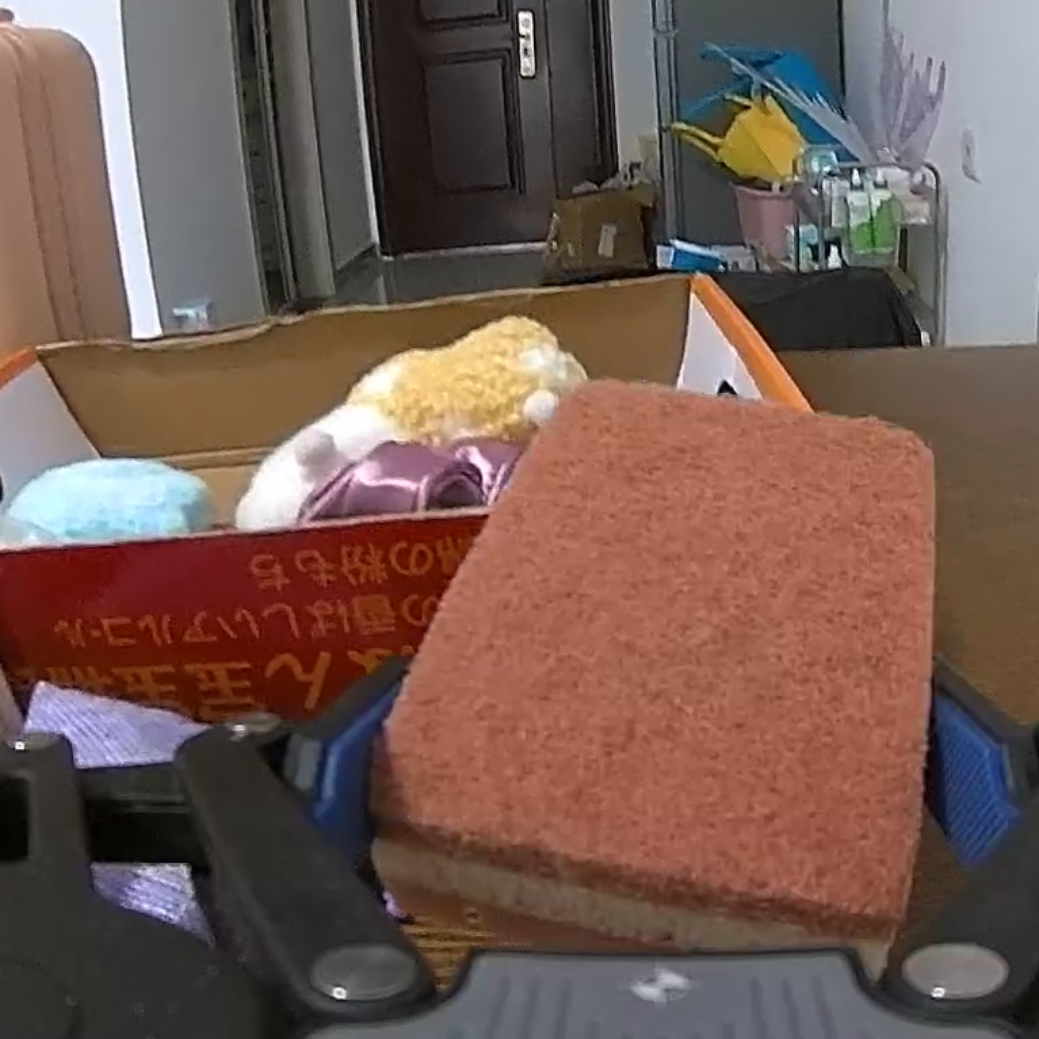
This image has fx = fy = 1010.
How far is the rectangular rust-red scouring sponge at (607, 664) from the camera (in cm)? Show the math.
Physical span: about 6.3 cm
Edge pixels: (419, 648), (932, 693)
Span in pixels = sqrt((932 - 419)^2 + (693 - 648)^2) = 515 px
Distance = focal length * physical span / span in pixels = 1010 * 6.3 / 515 = 12.4 cm
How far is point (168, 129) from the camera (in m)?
2.633
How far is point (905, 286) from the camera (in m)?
2.001
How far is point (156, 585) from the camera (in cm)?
22.8
